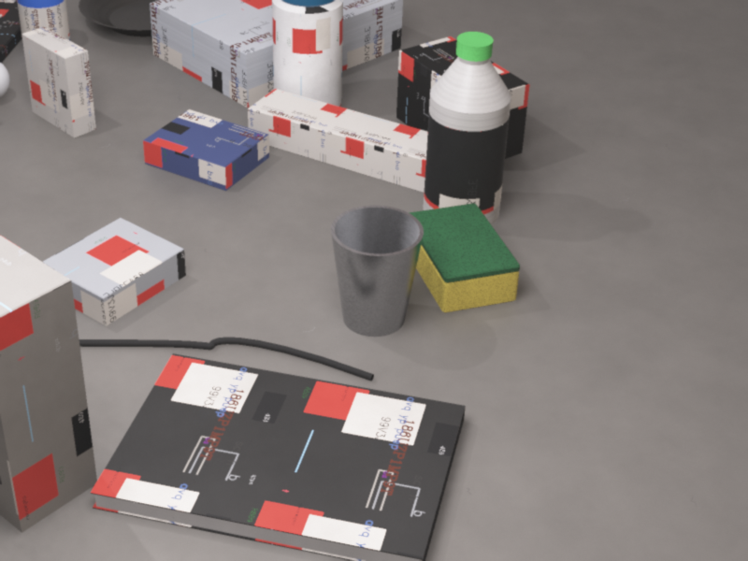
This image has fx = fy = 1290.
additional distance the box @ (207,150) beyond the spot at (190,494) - 346 mm
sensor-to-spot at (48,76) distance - 1241 mm
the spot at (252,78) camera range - 1301 mm
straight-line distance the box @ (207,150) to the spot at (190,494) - 435 mm
